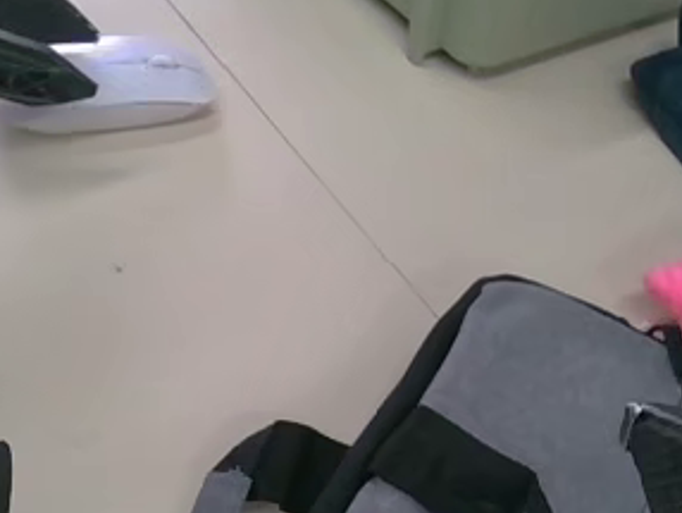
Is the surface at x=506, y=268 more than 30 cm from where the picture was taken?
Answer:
yes
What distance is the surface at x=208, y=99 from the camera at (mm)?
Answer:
488 mm or so.
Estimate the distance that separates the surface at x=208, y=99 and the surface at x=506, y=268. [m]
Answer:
I'd say 0.172 m.
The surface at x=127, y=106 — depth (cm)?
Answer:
About 46.3 cm.
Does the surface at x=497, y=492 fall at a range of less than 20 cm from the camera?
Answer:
no
